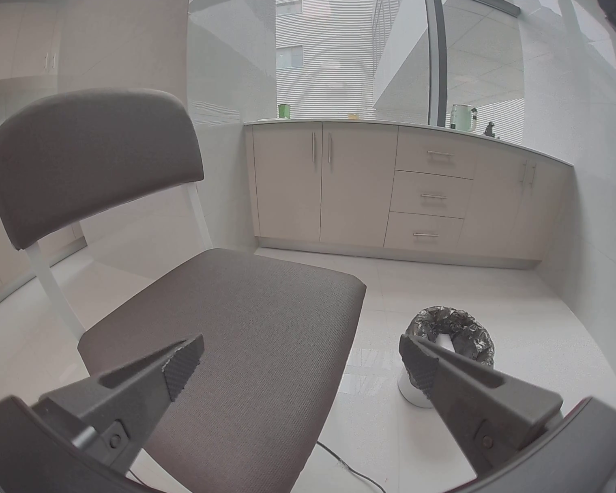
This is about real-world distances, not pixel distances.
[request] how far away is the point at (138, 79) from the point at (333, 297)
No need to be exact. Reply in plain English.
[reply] Straight-line distance, the point at (333, 297) to the point at (138, 79): 100 cm.
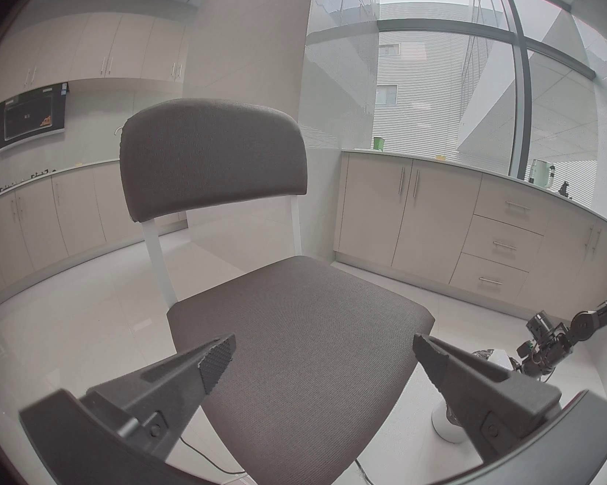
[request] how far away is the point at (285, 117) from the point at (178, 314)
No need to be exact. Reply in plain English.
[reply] Straight-line distance, the point at (178, 314) to the point at (285, 117): 46 cm.
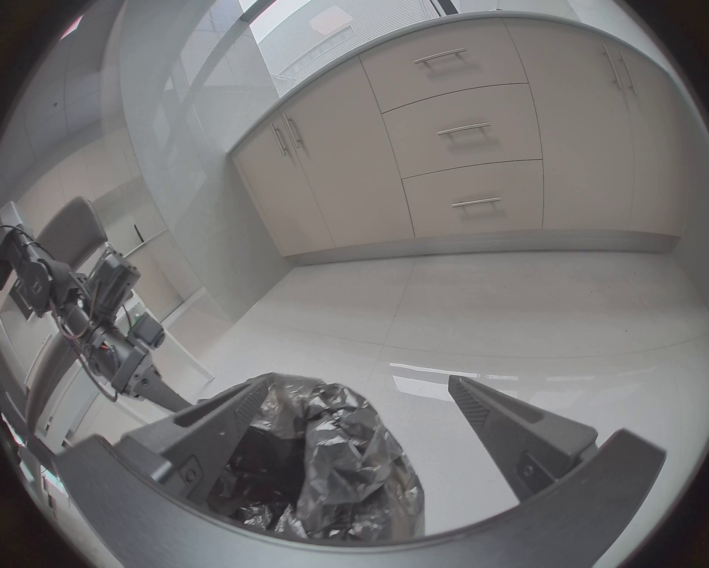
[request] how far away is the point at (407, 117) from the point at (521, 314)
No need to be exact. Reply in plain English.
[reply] Straight-line distance, the point at (521, 314) to the point at (407, 117): 64 cm.
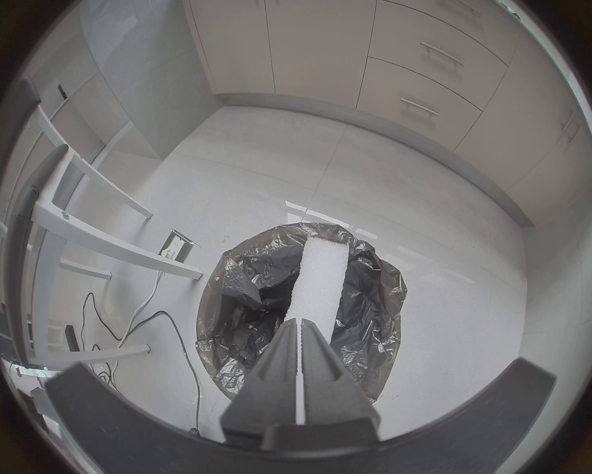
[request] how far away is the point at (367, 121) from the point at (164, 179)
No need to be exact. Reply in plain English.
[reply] Straight-line distance, the point at (164, 179) to the point at (367, 121): 96 cm.
